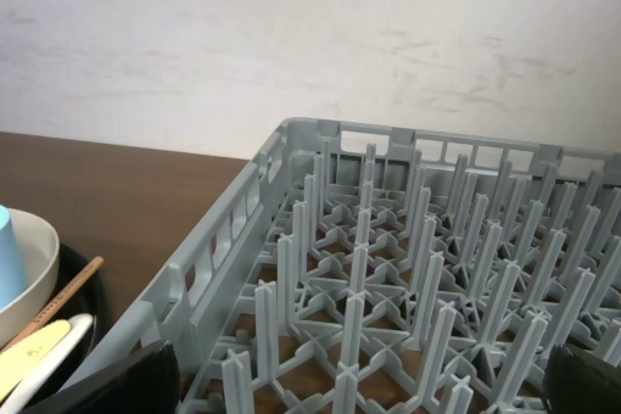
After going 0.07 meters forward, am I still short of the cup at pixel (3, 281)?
Yes.
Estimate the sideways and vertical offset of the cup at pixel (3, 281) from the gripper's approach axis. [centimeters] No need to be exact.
You'd move 25 centimeters to the left and 8 centimeters down.
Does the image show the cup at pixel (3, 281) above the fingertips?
Yes.
